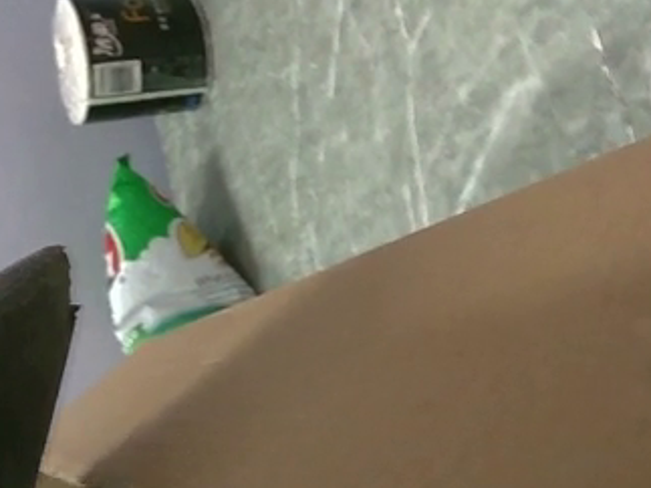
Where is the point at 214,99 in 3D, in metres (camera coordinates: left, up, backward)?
(0.090, 0.117, -0.632)

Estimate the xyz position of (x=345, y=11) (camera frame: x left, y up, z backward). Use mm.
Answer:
(-11, 136, -453)

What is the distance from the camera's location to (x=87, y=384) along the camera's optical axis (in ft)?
2.353

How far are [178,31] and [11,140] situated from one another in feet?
0.763

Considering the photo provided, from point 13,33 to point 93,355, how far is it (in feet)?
1.071

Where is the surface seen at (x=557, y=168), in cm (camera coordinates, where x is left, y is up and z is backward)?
(-9.8, 3.3, -34.1)

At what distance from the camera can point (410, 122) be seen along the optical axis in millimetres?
421

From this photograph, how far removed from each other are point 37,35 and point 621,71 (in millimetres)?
627

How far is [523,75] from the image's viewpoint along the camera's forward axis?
13.64 inches

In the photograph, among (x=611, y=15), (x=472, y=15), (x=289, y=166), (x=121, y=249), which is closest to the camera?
(x=611, y=15)

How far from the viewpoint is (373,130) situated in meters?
0.450

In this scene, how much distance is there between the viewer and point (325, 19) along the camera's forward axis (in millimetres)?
471

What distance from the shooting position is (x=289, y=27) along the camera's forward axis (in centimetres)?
50.9

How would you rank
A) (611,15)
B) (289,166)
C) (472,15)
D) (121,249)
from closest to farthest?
(611,15)
(472,15)
(289,166)
(121,249)

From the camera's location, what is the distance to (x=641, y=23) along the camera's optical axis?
0.959 feet

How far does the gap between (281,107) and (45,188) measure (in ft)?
1.015

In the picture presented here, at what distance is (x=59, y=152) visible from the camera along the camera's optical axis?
749 millimetres

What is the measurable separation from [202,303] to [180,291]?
0.78 inches

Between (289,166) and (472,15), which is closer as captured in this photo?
(472,15)

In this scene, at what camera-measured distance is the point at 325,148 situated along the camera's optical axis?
498mm

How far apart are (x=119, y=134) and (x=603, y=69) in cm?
56.8

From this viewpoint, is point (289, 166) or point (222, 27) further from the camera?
point (222, 27)
